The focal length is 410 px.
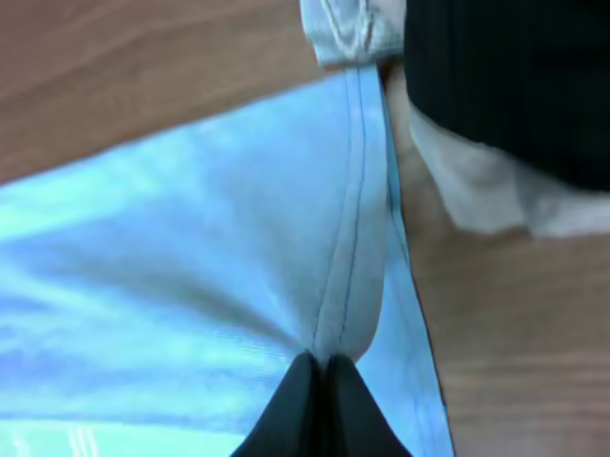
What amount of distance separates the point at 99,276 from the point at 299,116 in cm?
17.5

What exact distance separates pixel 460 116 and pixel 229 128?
0.516ft

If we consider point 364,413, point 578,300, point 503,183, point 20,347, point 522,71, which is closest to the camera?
point 364,413

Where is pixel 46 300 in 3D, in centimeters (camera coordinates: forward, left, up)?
(30.1, 18.5, -5.1)

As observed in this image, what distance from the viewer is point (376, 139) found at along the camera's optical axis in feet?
0.70

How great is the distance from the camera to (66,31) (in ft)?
0.87

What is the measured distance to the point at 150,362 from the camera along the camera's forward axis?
0.919 ft

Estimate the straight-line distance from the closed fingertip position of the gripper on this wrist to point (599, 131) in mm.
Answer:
93

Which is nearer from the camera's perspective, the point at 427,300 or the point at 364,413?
the point at 364,413

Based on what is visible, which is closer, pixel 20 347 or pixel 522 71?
pixel 522 71

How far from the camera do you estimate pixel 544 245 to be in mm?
200

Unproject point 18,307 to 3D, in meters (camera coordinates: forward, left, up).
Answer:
(0.309, 0.210, -0.058)

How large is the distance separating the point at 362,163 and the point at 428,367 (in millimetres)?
118

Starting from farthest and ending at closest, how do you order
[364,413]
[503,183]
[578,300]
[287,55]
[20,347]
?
1. [20,347]
2. [287,55]
3. [578,300]
4. [503,183]
5. [364,413]

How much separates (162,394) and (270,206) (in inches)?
5.93

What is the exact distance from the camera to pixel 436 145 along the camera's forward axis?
159 mm

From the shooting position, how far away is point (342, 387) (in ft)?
0.24

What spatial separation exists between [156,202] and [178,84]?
7.3 centimetres

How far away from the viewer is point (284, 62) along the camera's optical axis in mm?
226

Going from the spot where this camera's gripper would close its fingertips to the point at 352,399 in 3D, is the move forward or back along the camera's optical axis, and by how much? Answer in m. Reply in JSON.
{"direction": "back", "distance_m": 0.025}

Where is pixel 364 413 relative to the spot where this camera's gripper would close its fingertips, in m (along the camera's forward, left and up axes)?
(-0.030, -0.006, 0.005)

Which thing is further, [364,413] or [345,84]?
[345,84]

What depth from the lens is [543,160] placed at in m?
0.10

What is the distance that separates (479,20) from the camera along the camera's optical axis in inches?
3.68

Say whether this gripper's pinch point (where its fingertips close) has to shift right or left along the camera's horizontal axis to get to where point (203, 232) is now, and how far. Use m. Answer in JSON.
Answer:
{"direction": "left", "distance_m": 0.065}

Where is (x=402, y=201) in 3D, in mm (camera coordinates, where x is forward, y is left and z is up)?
(218, -52, 15)

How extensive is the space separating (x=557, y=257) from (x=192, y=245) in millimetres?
204
